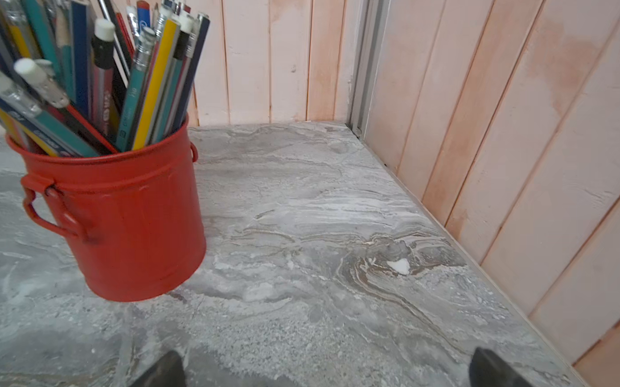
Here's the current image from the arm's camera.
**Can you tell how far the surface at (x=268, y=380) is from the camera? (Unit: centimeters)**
19.4 centimeters

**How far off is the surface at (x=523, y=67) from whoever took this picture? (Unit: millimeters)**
261 millimeters

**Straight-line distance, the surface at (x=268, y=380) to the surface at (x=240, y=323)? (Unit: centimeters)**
4.6 centimeters

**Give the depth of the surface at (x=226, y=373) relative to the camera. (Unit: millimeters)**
197 millimeters

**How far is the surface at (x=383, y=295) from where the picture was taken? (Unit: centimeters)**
25.0 centimeters

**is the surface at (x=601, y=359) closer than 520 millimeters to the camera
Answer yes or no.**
yes

